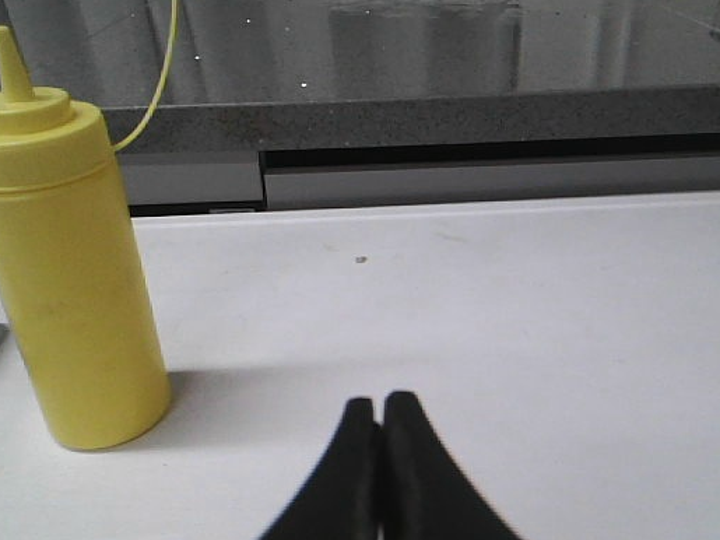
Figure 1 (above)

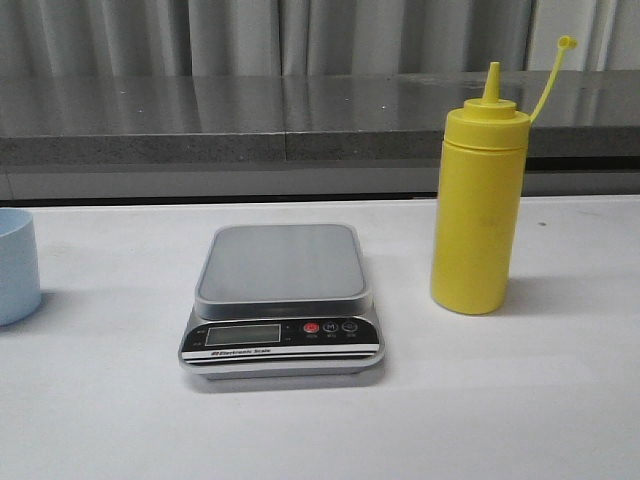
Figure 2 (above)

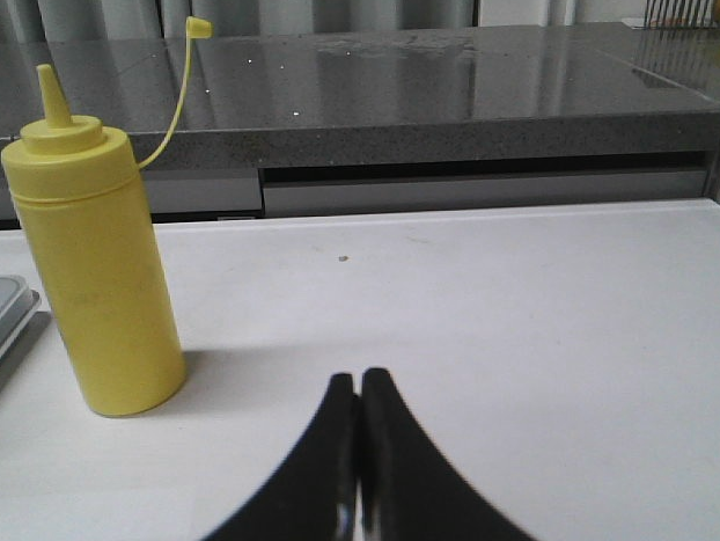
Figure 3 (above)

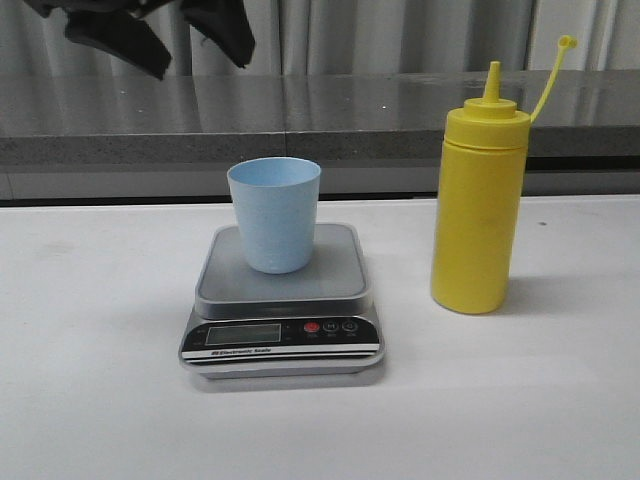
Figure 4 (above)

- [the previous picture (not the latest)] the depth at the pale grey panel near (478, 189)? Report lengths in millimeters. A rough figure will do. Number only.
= 588
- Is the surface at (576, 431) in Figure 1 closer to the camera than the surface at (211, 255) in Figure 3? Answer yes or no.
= yes
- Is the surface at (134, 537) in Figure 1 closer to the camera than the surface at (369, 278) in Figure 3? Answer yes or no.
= yes
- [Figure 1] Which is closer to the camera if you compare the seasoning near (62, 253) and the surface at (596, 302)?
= seasoning near (62, 253)
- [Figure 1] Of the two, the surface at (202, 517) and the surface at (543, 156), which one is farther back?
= surface at (543, 156)
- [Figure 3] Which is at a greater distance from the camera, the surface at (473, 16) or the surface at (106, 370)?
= surface at (473, 16)
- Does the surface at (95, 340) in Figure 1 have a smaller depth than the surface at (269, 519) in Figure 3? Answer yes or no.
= no
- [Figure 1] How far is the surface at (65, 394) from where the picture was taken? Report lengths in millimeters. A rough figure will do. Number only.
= 337
